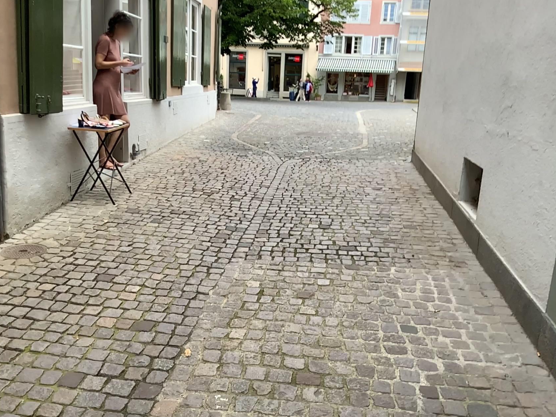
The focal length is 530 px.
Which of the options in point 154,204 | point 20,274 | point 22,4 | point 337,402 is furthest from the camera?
point 154,204

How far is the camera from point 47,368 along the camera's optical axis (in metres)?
2.30

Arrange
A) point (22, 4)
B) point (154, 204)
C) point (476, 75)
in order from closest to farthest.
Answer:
point (22, 4)
point (476, 75)
point (154, 204)

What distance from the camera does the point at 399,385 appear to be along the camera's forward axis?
2.29 m

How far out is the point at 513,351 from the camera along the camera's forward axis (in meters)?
2.61

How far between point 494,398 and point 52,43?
3.67 m

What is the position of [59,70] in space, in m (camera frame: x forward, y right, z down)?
(4.02, -1.69, -1.06)

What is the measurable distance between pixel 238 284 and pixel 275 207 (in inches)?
69.5

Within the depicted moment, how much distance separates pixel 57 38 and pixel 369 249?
282cm

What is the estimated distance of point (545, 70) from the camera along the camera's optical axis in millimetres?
2745

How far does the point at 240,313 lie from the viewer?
9.43 feet

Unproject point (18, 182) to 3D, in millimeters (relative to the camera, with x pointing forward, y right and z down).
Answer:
(3768, -1881, -189)

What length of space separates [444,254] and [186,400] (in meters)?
2.39

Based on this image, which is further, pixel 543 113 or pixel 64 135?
pixel 64 135

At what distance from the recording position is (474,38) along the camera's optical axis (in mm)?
4329

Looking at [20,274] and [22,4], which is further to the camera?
[22,4]

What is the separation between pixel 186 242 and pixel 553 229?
2.46 meters

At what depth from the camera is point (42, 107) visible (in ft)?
13.0

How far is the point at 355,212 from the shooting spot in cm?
484

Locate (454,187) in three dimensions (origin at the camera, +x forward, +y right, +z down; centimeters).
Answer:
(476, 158, -19)

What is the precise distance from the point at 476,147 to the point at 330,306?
1.89m

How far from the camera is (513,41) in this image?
10.8ft

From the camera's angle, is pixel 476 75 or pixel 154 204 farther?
pixel 154 204
